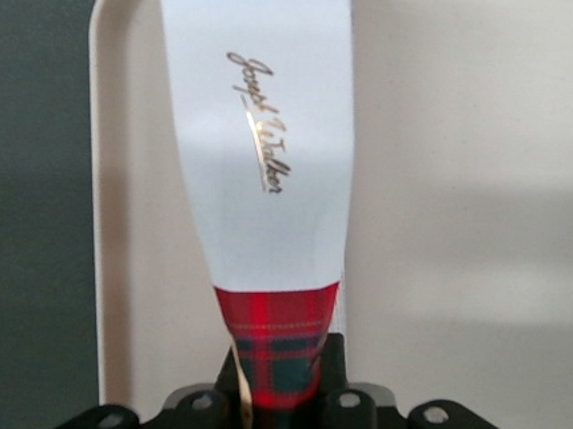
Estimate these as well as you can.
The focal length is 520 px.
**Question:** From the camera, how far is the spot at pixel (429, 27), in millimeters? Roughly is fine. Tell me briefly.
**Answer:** I'd say 188 millimetres.

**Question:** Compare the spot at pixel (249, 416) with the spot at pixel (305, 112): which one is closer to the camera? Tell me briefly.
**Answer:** The spot at pixel (305, 112) is closer to the camera.

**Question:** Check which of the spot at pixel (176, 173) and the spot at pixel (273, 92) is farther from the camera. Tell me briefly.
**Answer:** That would be the spot at pixel (176, 173).

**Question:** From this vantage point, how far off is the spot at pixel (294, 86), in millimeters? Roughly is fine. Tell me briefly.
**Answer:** Approximately 90 millimetres.

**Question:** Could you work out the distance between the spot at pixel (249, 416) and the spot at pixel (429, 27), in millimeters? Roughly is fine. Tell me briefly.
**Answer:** Roughly 148 millimetres in a straight line.

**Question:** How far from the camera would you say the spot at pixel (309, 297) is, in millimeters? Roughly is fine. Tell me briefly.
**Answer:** Looks like 105 millimetres.

